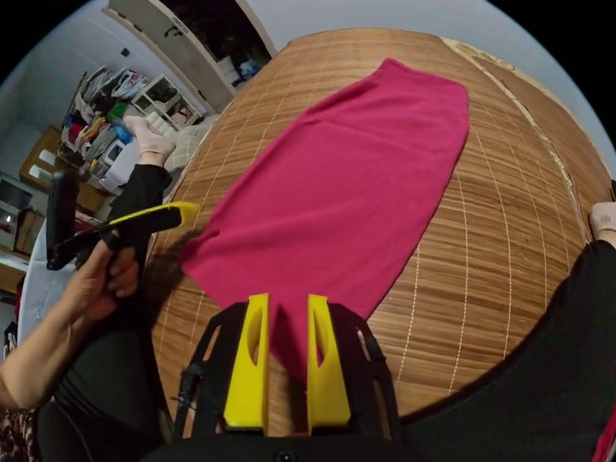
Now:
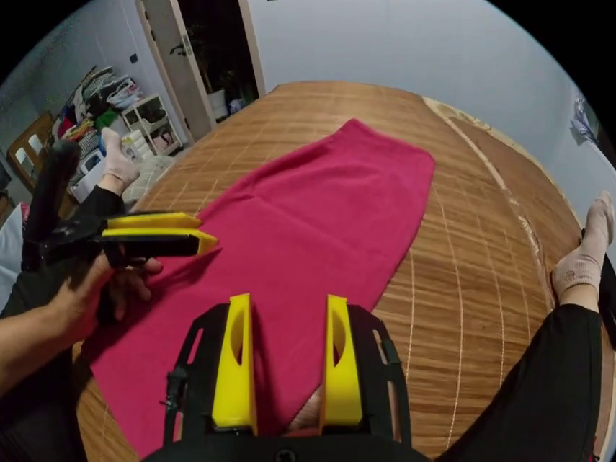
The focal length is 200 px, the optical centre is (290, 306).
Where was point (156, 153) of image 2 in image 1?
[178, 128]
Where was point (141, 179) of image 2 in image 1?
[179, 148]
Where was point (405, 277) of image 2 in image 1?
[455, 192]
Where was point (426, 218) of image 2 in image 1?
[466, 145]
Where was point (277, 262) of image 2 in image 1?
[343, 185]
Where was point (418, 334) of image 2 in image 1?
[472, 238]
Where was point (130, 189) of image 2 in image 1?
[171, 159]
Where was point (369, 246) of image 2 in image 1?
[420, 167]
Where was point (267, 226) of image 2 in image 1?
[328, 158]
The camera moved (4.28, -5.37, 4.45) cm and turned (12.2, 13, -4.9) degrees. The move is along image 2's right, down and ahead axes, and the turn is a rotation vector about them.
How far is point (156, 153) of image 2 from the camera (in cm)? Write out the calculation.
In image 1: (178, 128)
Lens distortion: too large to triangulate
Estimated depth ~ 172.3 cm
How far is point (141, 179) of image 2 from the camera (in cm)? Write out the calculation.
In image 1: (179, 148)
Lens distortion: too large to triangulate
Estimated depth ~ 53.9 cm
